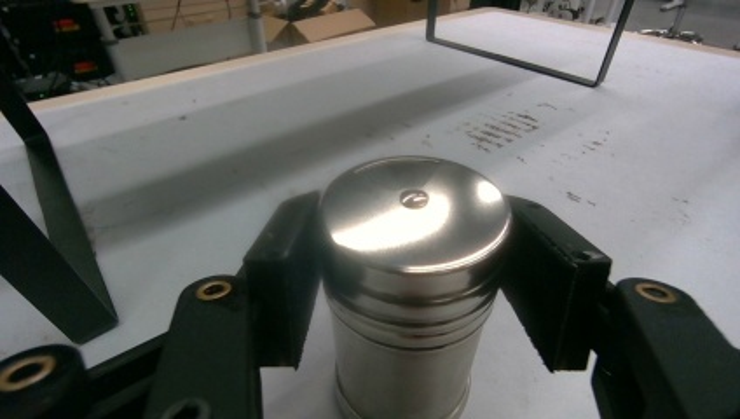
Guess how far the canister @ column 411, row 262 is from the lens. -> That's 6.6 centimetres.
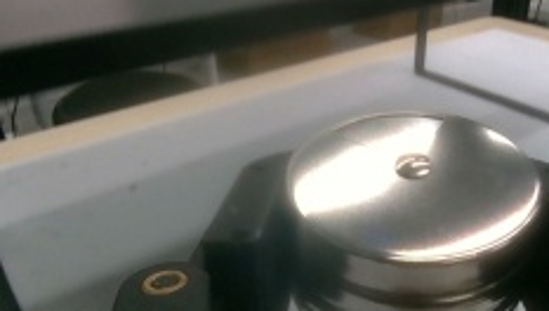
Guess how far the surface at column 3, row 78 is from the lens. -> That's 13.4 centimetres.
